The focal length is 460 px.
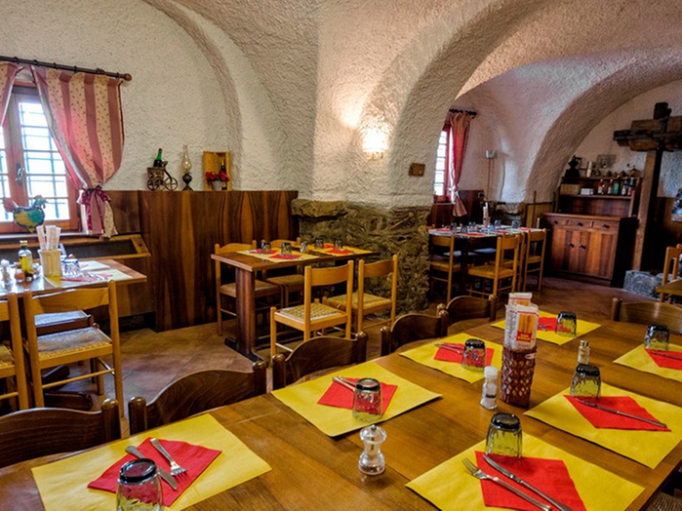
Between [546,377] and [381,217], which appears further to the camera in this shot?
[381,217]

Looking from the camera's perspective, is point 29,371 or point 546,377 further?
point 29,371

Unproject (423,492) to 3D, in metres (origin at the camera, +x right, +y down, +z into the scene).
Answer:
(0.17, 0.48, 0.93)

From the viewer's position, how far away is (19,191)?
387cm

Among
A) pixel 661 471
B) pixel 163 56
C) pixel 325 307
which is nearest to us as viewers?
pixel 661 471

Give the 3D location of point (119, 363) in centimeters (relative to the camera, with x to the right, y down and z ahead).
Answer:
(-126, 62, 269)

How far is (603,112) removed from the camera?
652 centimetres

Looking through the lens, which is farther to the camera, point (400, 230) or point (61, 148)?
point (400, 230)

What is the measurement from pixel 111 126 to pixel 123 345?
73.2 inches

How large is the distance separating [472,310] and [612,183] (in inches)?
221

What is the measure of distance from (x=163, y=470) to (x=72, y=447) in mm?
320

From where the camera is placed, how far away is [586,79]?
18.6ft

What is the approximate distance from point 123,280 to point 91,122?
6.06 ft

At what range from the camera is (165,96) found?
430cm

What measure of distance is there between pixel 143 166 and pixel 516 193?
5230 millimetres

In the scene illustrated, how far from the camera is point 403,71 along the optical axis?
13.2ft

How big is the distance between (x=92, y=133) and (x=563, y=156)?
6.27m

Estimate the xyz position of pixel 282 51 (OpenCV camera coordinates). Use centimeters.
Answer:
(-53, -188, 426)

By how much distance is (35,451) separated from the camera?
1.15 metres

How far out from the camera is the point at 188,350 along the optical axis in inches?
148

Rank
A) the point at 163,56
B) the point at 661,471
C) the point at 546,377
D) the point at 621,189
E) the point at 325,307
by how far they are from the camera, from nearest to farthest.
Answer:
the point at 661,471 → the point at 546,377 → the point at 325,307 → the point at 163,56 → the point at 621,189

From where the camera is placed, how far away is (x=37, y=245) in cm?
388

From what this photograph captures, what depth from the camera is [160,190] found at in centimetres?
432
